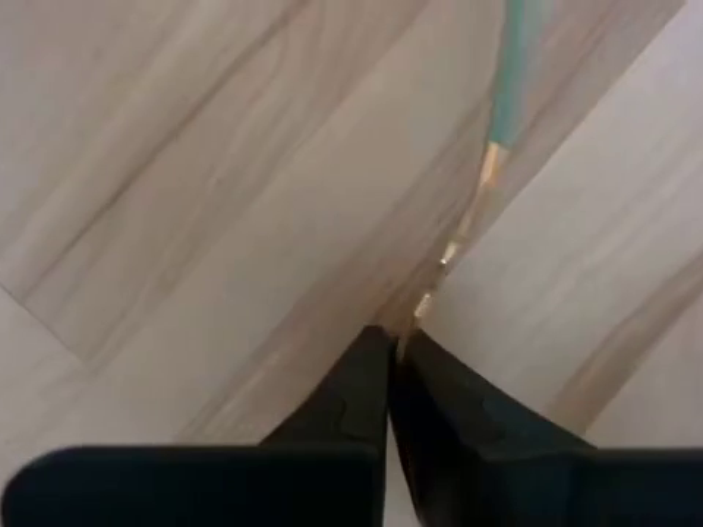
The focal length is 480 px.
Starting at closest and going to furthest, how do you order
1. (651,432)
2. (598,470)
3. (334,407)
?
(598,470) → (334,407) → (651,432)

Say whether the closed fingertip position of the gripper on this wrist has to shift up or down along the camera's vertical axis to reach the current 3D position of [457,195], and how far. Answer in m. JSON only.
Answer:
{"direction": "up", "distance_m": 0.035}

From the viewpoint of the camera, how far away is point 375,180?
0.359 feet

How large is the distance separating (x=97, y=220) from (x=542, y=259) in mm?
103

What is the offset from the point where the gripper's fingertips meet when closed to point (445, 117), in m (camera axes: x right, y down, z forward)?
(0.014, -0.053, 0.001)

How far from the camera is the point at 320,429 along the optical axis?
62 millimetres

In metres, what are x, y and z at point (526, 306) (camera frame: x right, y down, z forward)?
(0.040, 0.010, 0.108)

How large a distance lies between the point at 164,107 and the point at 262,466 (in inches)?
3.92

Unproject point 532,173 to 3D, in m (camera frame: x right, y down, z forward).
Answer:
(0.041, -0.021, 0.110)

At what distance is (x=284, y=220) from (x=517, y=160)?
55 mm

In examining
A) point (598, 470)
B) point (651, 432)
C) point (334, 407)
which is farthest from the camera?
point (651, 432)

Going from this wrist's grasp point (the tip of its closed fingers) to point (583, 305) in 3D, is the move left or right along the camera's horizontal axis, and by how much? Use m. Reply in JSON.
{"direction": "right", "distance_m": 0.044}

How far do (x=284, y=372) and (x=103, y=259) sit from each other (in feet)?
0.16

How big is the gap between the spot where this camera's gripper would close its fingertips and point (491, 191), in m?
0.04

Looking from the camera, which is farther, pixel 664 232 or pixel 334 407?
pixel 664 232

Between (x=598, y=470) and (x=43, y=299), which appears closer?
(x=598, y=470)

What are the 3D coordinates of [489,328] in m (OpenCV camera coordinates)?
(0.031, 0.015, 0.108)

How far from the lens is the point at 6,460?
107 mm

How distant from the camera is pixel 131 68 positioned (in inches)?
4.38

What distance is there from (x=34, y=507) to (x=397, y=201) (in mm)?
88

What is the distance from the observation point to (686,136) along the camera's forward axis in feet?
0.36

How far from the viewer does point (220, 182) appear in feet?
0.36

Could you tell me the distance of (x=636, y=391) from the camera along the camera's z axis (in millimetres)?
107

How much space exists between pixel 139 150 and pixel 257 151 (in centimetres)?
2.8

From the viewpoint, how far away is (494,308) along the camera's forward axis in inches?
4.24

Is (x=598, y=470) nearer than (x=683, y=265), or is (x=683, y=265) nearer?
(x=598, y=470)

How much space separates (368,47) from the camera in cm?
11.1
